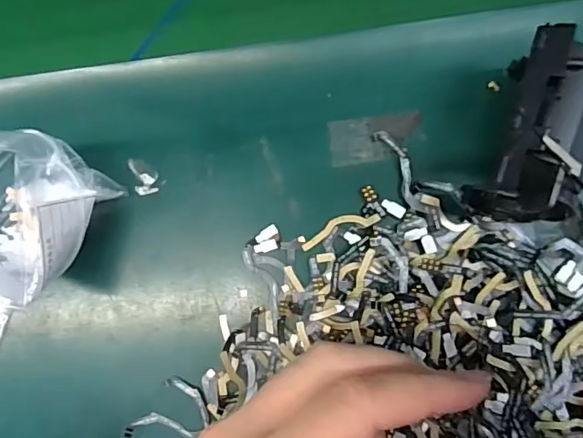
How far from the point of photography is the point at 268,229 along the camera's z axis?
239 mm

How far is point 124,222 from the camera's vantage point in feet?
0.797

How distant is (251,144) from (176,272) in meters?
0.073

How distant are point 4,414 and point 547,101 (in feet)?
0.914

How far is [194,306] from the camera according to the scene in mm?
238

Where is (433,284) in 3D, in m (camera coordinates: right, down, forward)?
(0.063, 0.030, 0.234)

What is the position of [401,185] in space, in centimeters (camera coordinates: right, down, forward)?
(5.0, -1.5, 24.4)

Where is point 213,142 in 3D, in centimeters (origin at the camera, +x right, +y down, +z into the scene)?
(-4.0, -3.7, 24.7)

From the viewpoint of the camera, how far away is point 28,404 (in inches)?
9.10

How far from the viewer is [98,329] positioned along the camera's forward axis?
9.28 inches

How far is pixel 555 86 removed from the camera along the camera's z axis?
0.672 feet

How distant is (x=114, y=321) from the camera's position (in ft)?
0.777

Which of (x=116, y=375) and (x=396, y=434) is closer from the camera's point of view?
(x=396, y=434)

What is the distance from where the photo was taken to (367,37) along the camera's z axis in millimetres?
251

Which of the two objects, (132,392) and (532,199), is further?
(132,392)

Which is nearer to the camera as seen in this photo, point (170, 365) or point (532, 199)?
point (532, 199)

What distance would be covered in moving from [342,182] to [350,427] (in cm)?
12.9

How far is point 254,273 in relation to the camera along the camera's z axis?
0.240 metres

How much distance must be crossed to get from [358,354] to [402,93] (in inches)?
5.30

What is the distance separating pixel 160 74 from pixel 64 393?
16.6 cm

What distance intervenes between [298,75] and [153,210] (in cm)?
9.7
